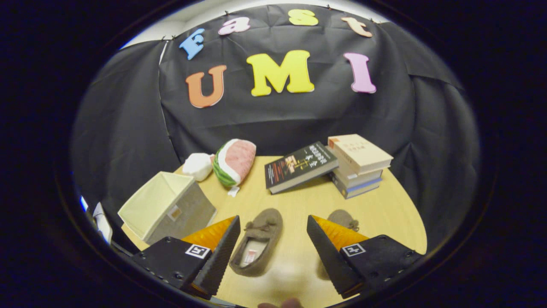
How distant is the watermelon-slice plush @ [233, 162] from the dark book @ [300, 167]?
Around 24.3 cm
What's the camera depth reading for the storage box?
Around 21.1 cm
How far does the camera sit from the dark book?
Around 46.6 cm
